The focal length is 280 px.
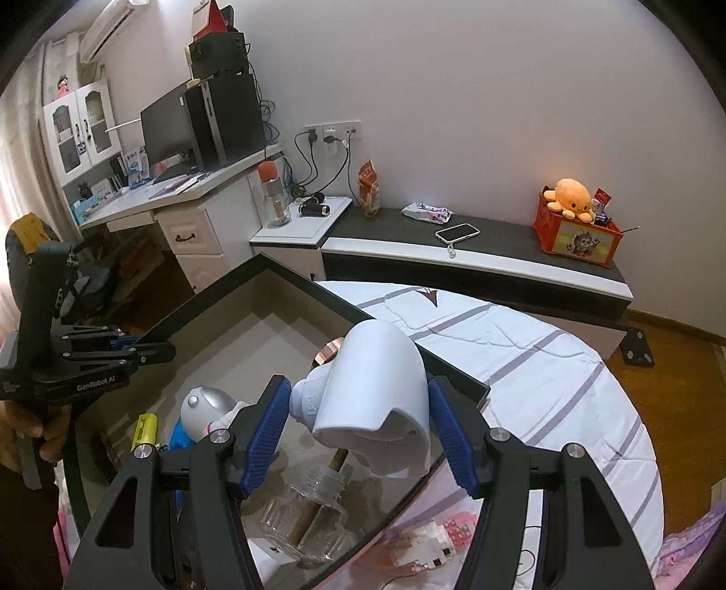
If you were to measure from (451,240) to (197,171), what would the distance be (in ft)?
3.415

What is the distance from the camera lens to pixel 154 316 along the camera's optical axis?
4.719 feet

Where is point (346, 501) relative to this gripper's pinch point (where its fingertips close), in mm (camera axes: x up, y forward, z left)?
(-83, 16, 8)

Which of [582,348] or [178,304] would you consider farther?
[178,304]

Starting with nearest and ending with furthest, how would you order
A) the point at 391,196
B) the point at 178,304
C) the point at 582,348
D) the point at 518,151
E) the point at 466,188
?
the point at 582,348
the point at 518,151
the point at 466,188
the point at 391,196
the point at 178,304

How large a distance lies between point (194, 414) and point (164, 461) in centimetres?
9.6

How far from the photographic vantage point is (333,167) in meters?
1.094

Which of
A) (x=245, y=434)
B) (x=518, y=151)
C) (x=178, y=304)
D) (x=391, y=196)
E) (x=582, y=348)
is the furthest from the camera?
(x=178, y=304)

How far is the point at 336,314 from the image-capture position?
0.704 ft

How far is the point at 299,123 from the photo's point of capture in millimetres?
986

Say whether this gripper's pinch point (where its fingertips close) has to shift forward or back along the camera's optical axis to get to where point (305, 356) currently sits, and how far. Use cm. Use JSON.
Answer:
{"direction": "forward", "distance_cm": 10.4}

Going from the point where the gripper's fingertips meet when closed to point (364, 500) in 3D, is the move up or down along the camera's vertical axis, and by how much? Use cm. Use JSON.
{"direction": "down", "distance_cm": 8.2}

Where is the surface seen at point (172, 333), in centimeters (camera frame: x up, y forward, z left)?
(-2.1, 21.7, 17.1)

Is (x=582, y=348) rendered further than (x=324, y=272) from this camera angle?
No

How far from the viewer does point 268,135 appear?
1036mm

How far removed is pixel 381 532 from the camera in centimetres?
9.6

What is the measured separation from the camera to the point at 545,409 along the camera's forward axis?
0.562 feet

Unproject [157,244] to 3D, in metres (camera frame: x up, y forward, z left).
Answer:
(0.553, 1.851, 1.668)

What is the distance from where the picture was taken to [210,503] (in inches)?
1.87

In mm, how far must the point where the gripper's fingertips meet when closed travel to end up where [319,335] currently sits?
122

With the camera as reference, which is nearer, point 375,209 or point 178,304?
point 375,209

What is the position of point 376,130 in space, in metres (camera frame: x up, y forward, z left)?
(0.706, 0.930, -0.074)

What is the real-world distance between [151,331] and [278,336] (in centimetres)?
12.1

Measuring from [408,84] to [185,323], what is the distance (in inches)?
41.33

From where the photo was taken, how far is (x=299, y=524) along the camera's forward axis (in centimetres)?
12.3

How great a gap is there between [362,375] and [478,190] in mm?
1117

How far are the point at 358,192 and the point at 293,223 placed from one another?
32.6cm
